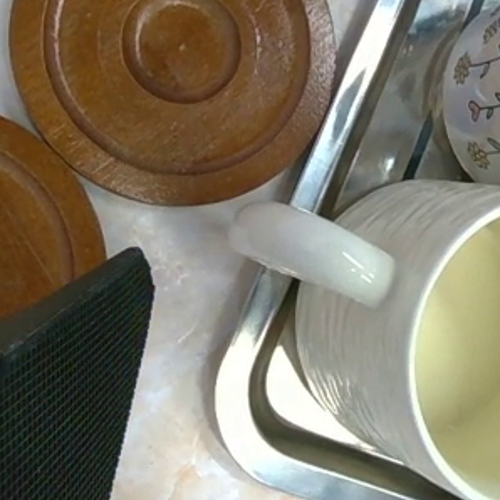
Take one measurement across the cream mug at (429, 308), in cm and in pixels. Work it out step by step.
Real size ~ 8.2 cm
Opposite edges: (376, 446), (478, 185)
Size in the image = sqrt((478 - 376)**2 + (446 - 185)**2) = 280 px
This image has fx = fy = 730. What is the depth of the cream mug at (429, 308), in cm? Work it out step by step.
Depth = focal length * real size / size in the image = 730 * 8.2 / 280 = 21.4 cm
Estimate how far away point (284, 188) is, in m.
0.27
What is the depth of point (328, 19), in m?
0.27
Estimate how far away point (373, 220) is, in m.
0.24
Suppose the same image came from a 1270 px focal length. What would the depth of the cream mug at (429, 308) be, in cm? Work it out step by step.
Depth = focal length * real size / size in the image = 1270 * 8.2 / 280 = 37.2 cm
